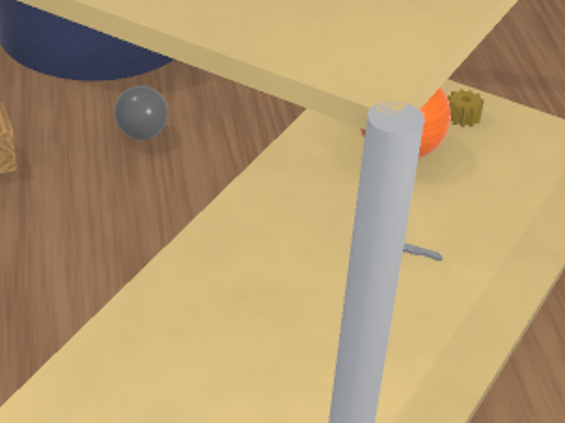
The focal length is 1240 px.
What's the depth to the gear at 465,107?
A: 626mm
B: 929mm
B
If you measured straight from the gear at 465,107 to pixel 124,284 with a ruler, what would you get?
A: 603mm
B: 300mm
B
Pixel 455,47 vs pixel 539,177, which is nearer the lens?
A: pixel 539,177
B: pixel 455,47
B
Pixel 541,155 vs pixel 124,284: is the first one nearer the camera?
A: No
B: Yes
A
How far is pixel 455,47 from pixel 482,90?
A: 580mm
B: 1068mm
A
Could you estimate how far pixel 485,109 is from the camera?
A: 581mm
B: 958mm
C: 353mm
B
